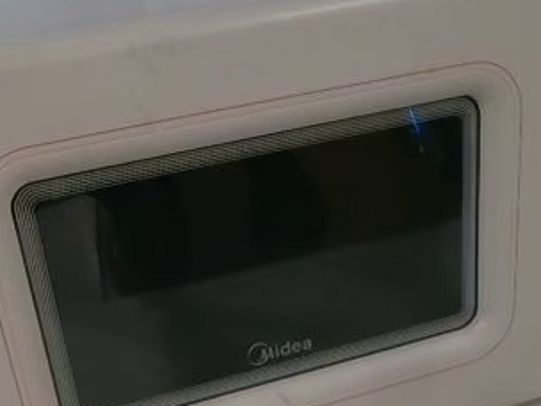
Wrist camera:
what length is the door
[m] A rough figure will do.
I'd guess 0.22 metres.
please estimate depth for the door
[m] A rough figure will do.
Around 0.34 metres.
